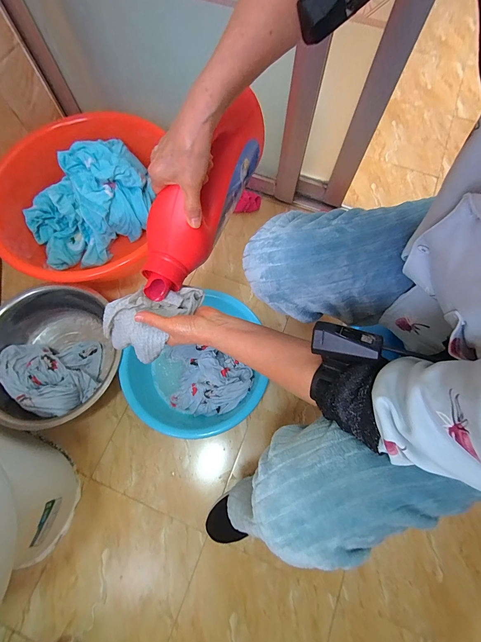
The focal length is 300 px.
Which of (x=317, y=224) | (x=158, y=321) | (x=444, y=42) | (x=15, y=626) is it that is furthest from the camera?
(x=444, y=42)

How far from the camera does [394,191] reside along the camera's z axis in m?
0.986

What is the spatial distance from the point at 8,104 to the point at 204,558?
1261 mm

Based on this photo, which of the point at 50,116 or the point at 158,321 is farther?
the point at 50,116

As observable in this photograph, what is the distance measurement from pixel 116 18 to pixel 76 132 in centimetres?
32.9

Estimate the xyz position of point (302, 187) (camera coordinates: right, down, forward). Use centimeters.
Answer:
(19.4, -41.8, 93.6)

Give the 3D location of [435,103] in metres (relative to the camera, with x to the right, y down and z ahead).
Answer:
(0.733, -0.819, 1.125)

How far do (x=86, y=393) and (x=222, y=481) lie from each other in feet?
1.280

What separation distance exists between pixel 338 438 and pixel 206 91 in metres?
0.371

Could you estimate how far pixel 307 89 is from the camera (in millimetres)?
633

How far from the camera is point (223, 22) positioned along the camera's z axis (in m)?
0.695

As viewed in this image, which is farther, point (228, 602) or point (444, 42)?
point (444, 42)

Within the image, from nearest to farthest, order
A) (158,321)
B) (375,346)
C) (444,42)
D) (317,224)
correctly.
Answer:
(375,346) < (317,224) < (158,321) < (444,42)

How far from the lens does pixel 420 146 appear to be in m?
1.049

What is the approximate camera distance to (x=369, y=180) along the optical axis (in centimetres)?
98.9

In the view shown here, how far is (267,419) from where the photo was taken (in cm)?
75.3

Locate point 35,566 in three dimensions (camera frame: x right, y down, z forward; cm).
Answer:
(-44.8, 53.7, 65.4)

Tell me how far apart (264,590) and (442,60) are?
1909mm

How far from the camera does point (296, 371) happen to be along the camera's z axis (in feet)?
1.129

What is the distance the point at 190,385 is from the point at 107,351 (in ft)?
0.849

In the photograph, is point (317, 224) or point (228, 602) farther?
point (228, 602)

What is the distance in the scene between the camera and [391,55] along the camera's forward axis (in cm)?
55.1

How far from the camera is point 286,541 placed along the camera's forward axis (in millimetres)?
261
